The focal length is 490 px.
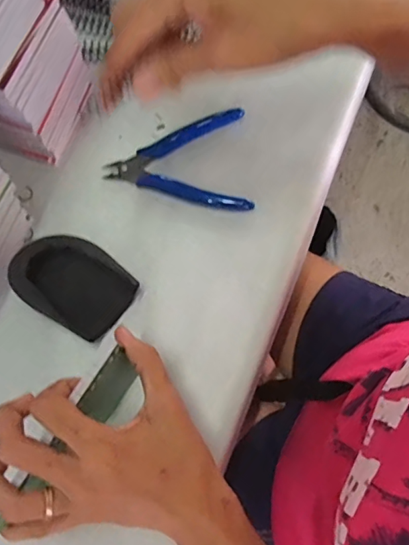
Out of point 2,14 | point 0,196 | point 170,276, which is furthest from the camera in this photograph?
point 170,276

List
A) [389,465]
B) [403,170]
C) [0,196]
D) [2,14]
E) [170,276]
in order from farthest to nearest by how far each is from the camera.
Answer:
[403,170] > [170,276] > [0,196] > [2,14] > [389,465]

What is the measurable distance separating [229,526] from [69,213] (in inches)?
10.58

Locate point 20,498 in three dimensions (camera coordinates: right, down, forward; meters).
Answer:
(-0.104, 0.127, 0.270)

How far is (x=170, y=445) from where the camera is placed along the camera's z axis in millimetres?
293

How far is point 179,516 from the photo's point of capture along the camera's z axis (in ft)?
0.948

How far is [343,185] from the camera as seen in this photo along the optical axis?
1.238 metres

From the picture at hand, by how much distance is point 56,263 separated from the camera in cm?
36.5

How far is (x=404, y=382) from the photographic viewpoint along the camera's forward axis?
0.293m

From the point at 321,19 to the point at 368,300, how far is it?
0.380 m

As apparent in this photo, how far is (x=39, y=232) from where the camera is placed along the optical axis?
404 mm

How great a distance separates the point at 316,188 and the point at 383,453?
0.736ft

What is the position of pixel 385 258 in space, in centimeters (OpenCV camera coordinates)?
(44.5, -3.2, 118.6)

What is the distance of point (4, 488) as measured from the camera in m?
0.272

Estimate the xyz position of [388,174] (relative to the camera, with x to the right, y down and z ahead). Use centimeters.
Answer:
(48.3, -25.6, 127.8)

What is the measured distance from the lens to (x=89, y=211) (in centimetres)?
41.2

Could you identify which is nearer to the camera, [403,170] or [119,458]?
[119,458]

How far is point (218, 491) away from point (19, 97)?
0.960ft

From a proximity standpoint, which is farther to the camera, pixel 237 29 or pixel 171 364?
pixel 171 364

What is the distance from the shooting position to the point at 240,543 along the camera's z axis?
292 mm

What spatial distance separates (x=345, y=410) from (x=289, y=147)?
0.216m

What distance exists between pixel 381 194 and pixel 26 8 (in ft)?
3.565
